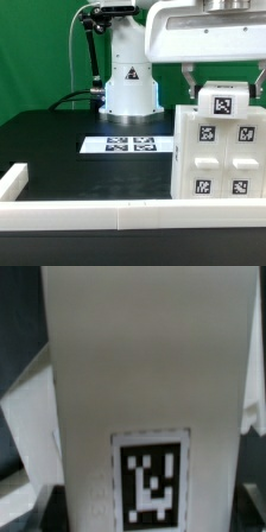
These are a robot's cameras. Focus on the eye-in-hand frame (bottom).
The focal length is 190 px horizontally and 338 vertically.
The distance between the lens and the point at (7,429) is 237mm.
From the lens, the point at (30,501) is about 231mm away.
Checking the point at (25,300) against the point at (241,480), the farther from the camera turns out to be the point at (241,480).
